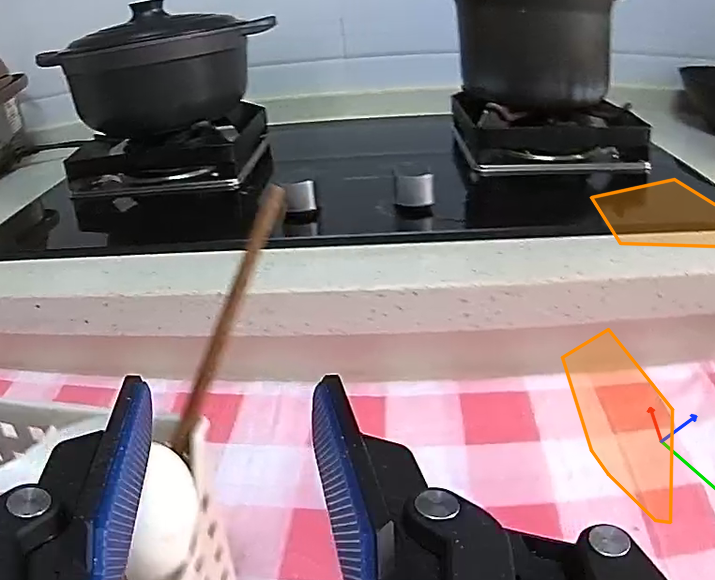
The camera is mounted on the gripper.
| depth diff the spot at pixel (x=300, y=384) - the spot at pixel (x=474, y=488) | 10.7 cm |
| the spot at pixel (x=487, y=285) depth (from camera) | 40.3 cm |
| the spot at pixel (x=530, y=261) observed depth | 42.7 cm |
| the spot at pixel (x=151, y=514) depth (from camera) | 18.7 cm |
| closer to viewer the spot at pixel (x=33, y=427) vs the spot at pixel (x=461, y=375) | the spot at pixel (x=33, y=427) |
